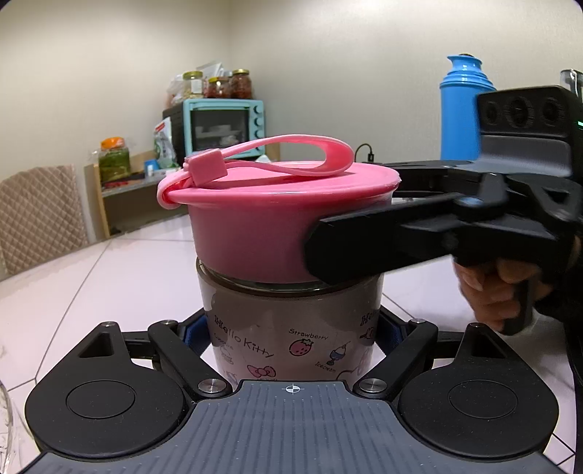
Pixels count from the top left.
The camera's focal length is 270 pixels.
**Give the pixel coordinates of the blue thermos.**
<465, 109>

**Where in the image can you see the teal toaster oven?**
<226, 128>

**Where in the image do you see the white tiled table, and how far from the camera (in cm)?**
<109, 284>, 30.1 cm

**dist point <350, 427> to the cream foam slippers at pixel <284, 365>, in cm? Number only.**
Cream foam slippers not visible.

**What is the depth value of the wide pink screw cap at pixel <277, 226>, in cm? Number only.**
7.4

